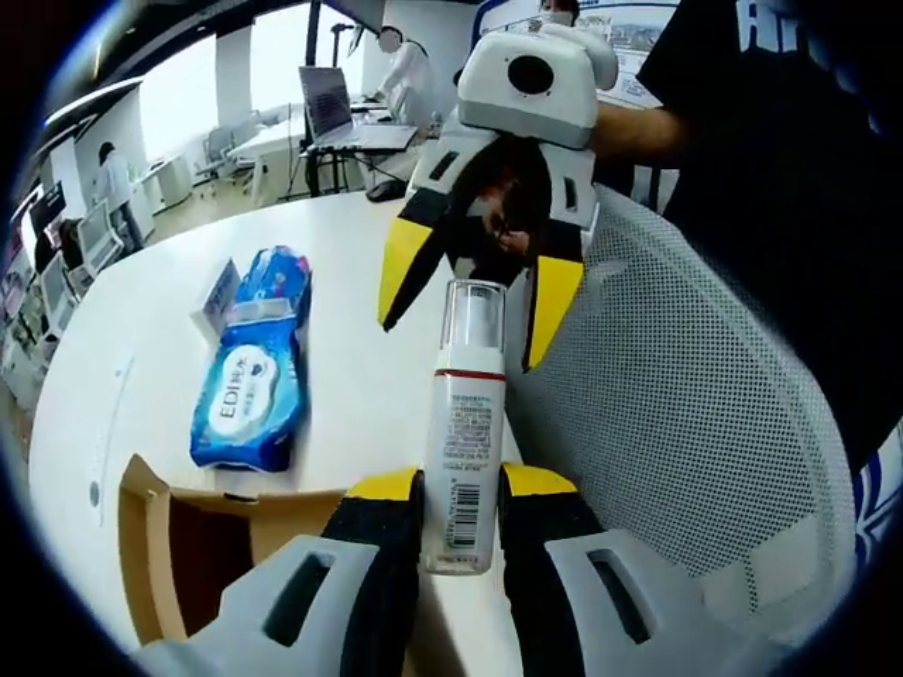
How much distance lies between the small white-and-blue packet seen at (x=219, y=289) and the white pump bottle seen at (x=462, y=437), point to point? -> 15.7 inches.
How wide do my fingers need to spread to hold the white pump bottle seen at (x=462, y=437)? -> 1.0 inches.
The white pump bottle seen at (x=462, y=437) or the small white-and-blue packet seen at (x=219, y=289), farther from camera? -> The small white-and-blue packet.
